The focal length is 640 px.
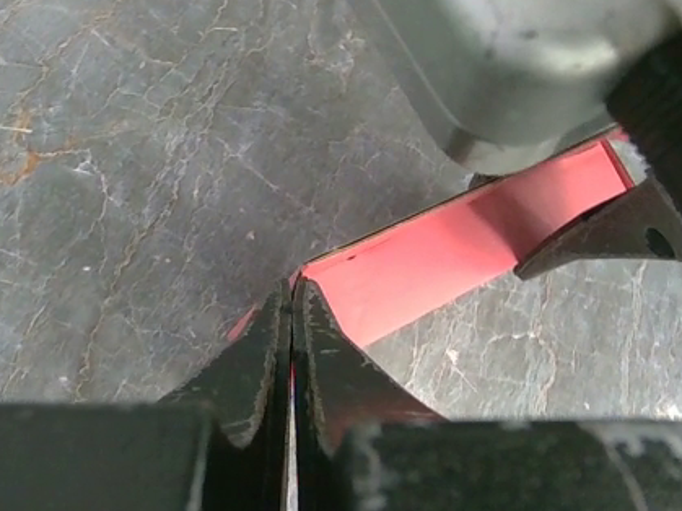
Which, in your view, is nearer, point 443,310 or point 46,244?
point 46,244

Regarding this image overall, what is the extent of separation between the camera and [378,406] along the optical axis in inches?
3.21

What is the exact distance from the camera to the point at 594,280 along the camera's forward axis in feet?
0.994

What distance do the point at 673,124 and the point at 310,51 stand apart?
25.2 centimetres

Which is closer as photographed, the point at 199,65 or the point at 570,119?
the point at 570,119

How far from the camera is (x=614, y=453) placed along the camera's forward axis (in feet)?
0.112

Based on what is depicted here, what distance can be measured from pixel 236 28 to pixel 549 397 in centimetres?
20.8

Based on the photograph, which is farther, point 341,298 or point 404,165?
point 404,165

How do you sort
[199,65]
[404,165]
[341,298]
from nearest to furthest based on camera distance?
[341,298], [199,65], [404,165]

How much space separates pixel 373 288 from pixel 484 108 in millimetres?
129

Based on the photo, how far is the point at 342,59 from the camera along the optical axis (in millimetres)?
285

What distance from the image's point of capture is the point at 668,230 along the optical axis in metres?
0.122

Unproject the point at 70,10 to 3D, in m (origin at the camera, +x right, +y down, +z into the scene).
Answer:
(-0.110, -0.099, 0.246)

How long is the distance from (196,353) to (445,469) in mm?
210

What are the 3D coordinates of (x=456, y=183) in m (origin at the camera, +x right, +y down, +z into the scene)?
(0.051, -0.033, 0.290)

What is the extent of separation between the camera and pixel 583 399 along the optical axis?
0.938 ft

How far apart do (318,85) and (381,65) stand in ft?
0.112

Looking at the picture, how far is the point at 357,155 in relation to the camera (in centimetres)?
27.5

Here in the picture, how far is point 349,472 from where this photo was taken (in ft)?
0.111

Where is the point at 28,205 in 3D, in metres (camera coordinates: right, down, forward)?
(-0.114, -0.018, 0.224)

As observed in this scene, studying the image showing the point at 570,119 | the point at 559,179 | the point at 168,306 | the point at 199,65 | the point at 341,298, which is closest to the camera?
the point at 570,119

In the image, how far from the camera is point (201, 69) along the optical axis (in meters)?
0.260

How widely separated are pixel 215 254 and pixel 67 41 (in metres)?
0.104
